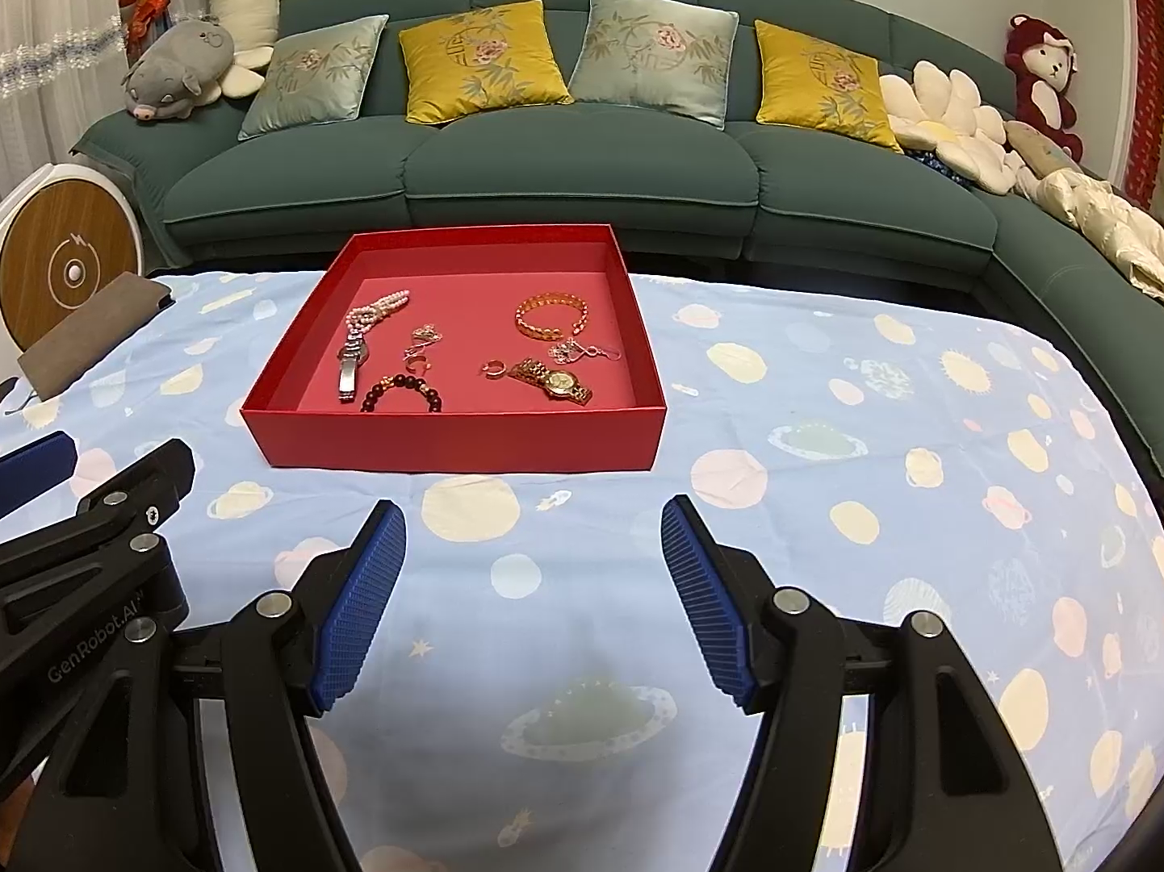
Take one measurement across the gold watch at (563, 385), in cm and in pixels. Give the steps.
Real size ≈ 5.8 cm
Edges: (512, 367), (591, 396)
Apparent size = √((591 − 512)² + (396 − 367)²) = 84 px
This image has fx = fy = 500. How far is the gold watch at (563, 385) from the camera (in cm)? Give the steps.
Distance = focal length × real size ÷ apparent size = 500 × 5.8 ÷ 84 = 34.5 cm
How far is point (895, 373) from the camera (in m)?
0.336
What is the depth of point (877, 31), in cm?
104.1
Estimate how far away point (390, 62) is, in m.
1.201
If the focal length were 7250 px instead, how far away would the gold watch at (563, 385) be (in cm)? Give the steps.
Distance = focal length × real size ÷ apparent size = 7250 × 5.8 ÷ 84 = 500.6 cm
